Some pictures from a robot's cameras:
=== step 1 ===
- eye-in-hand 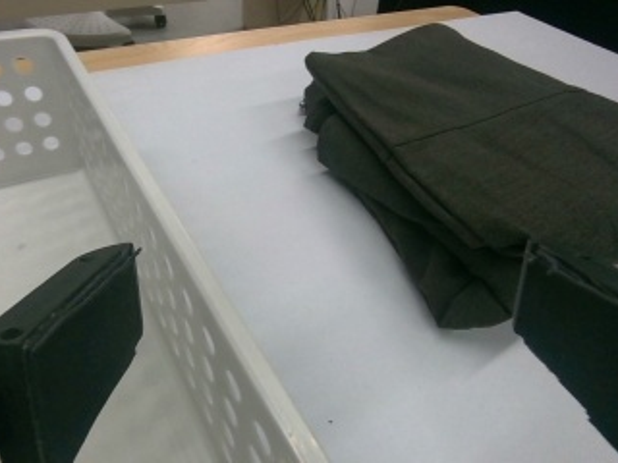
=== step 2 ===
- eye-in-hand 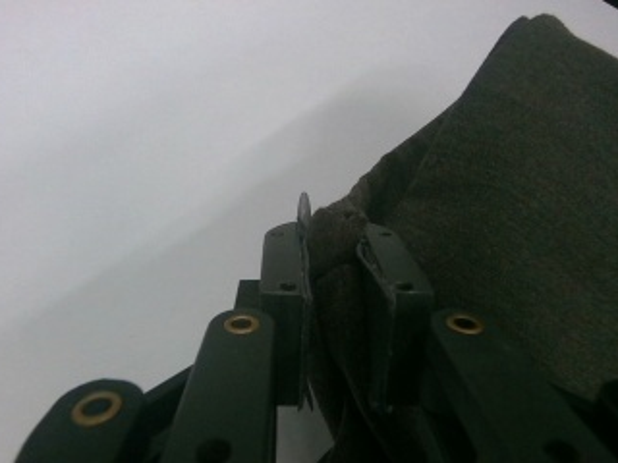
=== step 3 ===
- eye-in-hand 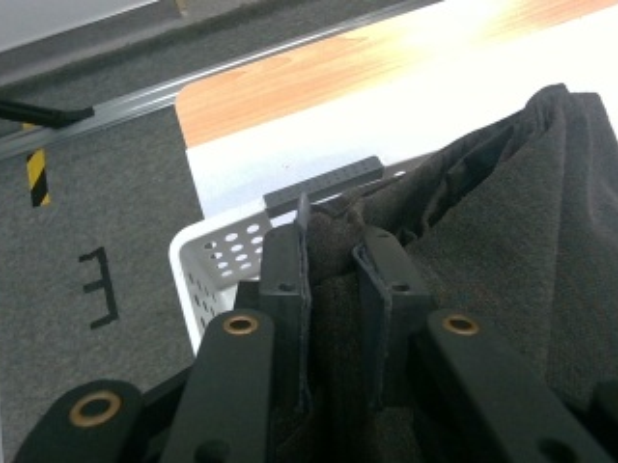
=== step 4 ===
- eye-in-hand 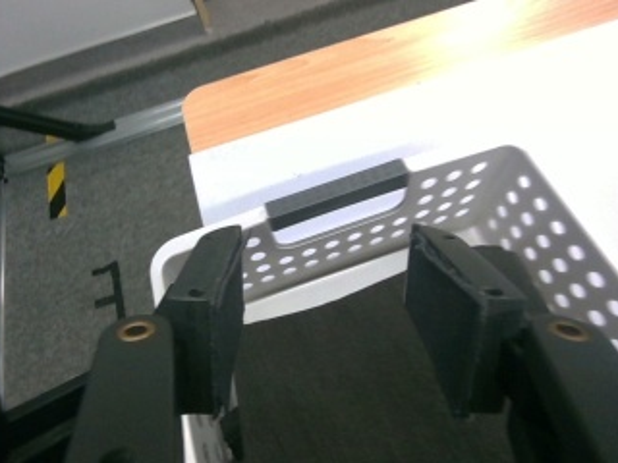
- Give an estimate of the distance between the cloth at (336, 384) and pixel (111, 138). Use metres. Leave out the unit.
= 1.241
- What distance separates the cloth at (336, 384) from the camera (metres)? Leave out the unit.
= 0.200
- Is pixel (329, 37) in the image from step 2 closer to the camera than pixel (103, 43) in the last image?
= Yes.
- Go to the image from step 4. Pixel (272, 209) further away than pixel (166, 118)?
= No.
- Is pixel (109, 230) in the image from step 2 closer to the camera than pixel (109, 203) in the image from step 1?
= Yes.
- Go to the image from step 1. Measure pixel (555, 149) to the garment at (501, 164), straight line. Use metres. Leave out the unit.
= 0.042
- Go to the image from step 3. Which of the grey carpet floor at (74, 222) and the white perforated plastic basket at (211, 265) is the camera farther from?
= grey carpet floor
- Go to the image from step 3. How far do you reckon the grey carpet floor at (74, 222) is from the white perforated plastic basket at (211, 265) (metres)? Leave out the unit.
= 0.991
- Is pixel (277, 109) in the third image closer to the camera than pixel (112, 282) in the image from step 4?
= Yes.
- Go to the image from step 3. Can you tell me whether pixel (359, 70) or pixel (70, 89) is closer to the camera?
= pixel (359, 70)
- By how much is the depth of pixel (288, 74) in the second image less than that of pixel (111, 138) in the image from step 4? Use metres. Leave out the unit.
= 0.997
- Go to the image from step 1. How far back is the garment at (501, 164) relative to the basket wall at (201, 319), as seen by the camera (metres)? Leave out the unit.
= 0.113
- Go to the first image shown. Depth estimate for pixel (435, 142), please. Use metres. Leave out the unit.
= 0.245
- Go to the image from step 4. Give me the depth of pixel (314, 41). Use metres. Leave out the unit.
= 1.304
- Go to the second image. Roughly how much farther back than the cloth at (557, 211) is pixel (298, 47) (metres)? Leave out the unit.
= 0.105
